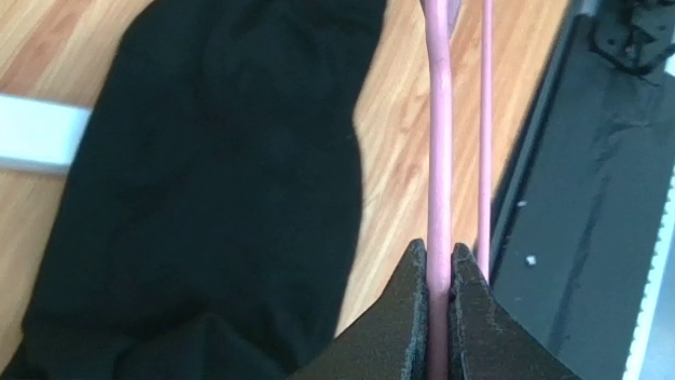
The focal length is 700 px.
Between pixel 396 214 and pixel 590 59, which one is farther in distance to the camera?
pixel 590 59

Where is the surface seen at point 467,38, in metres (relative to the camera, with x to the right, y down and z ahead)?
(0.088, -0.102, 0.462)

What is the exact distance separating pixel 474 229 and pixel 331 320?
0.390 feet

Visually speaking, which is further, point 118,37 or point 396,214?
point 396,214

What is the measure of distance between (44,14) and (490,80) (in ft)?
0.85

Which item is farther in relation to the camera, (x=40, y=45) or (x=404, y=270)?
(x=40, y=45)

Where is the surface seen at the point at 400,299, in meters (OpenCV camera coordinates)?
(0.010, 0.017, 0.111)

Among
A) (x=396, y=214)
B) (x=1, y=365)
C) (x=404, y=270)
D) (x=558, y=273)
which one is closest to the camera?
(x=404, y=270)

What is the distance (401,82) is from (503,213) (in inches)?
4.25

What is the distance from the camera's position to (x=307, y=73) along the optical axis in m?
0.39

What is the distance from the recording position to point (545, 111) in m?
0.48

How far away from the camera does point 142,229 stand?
35.3 cm

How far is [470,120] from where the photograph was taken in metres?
0.45

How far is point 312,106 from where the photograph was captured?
1.280 feet

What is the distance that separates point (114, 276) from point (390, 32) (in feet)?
0.72

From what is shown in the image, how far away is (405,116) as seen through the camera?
0.44 m

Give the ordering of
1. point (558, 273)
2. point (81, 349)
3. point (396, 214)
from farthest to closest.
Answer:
point (558, 273)
point (396, 214)
point (81, 349)

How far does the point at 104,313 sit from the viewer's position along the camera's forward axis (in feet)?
1.12

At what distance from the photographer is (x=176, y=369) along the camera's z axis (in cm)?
31.6

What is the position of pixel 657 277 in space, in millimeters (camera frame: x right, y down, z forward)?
(233, 64, 482)

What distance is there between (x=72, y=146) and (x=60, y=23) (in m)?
0.07

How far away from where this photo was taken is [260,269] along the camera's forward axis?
0.35 m
